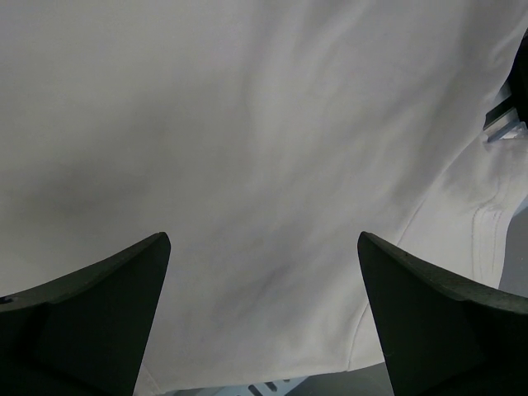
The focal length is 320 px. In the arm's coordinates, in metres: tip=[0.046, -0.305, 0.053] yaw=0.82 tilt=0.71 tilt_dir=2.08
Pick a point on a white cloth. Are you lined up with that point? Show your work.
White cloth: pixel (259, 131)
Where the gripper would land if it went straight down: (243, 215)
Error right in the image ≈ 0.010 m
Error up in the image ≈ 0.049 m
Image right, in the arm's axes = (cos(yaw), sin(yaw)) = (cos(0.82), sin(0.82)) = (0.682, 0.731)
Image up, in the arm's axes = (-sin(yaw), cos(yaw)) = (-0.731, 0.682)
Move = error right * image right + error up * image up = 0.010 * (0.682, 0.731) + 0.049 * (-0.731, 0.682) = (-0.029, 0.041) m
Goal = tip + move = (0.046, -0.305) + (-0.029, 0.041) = (0.017, -0.264) m
Length of the move = sqrt((-0.029)^2 + 0.041^2) = 0.050 m
Lined up (within 0.02 m)? 0.050 >= 0.02, so no
